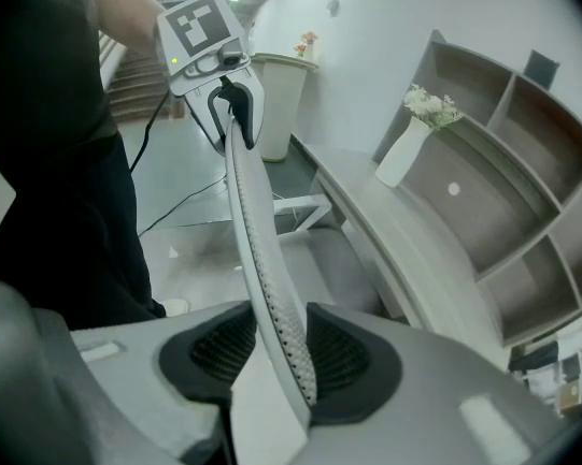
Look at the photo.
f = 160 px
depth reading for the spot at (153,246):
28.6 inches.
nearest pick (the spot at (382,313), the spot at (214,151)):
The spot at (382,313).
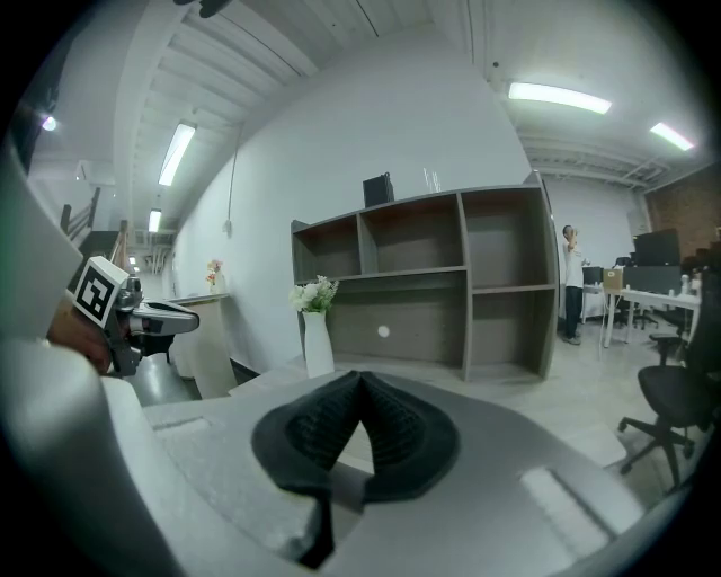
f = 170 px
depth reading for the spot at (366,290):
27.6 inches.
nearest pick (the spot at (229,163), the spot at (460,371)):
The spot at (460,371).
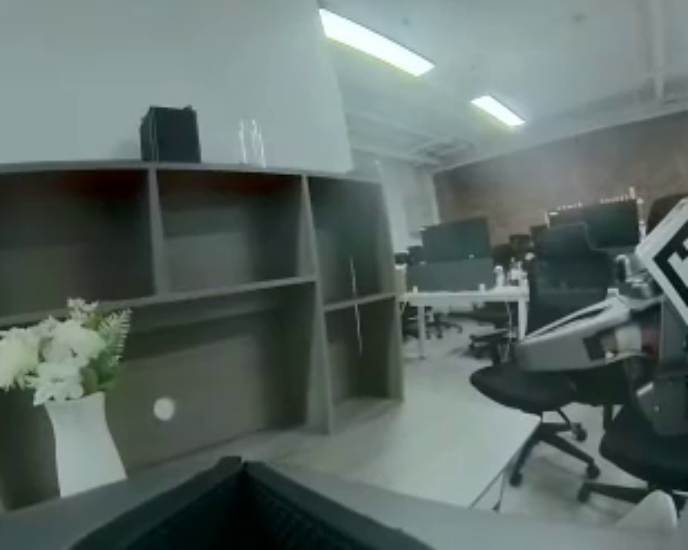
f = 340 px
depth reading for the spot at (130,463):
20.0 inches.
nearest pick (the spot at (367,376), the spot at (505,222)):
The spot at (367,376).
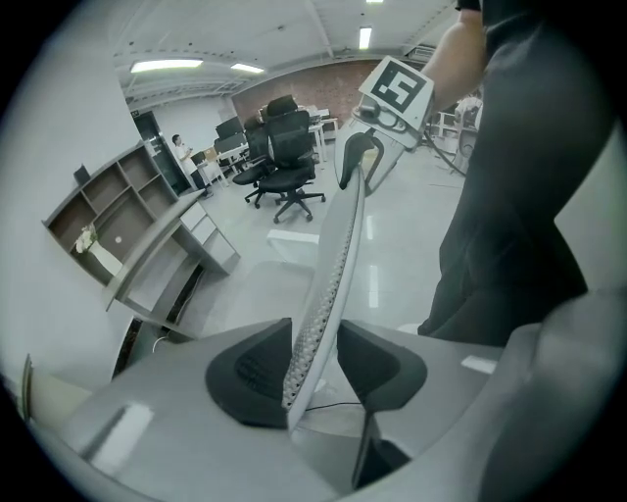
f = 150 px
depth reading for the spot at (368,121):
6.7 inches.
nearest pick (the spot at (414,284), the spot at (213,168)):
The spot at (414,284).
